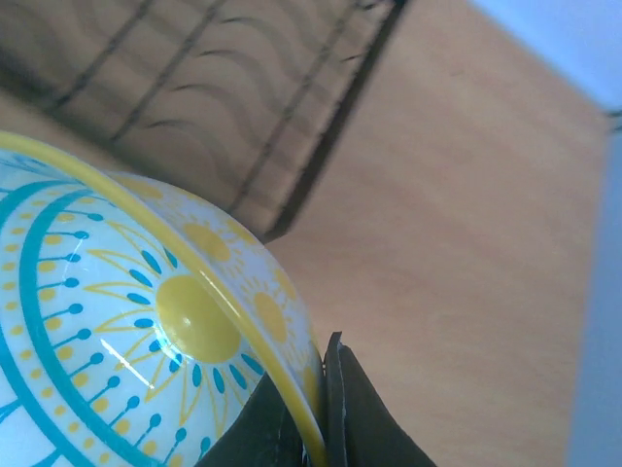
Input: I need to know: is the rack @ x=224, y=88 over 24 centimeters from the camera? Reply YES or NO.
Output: YES
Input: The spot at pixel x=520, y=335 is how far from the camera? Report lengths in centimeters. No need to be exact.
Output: 41 centimeters
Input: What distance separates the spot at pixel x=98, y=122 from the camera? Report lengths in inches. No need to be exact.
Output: 11 inches
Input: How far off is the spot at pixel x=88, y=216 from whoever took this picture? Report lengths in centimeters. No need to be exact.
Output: 11 centimeters
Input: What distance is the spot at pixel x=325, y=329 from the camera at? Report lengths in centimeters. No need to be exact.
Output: 32 centimeters
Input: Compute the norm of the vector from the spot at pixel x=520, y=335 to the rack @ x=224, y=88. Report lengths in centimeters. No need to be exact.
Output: 39 centimeters
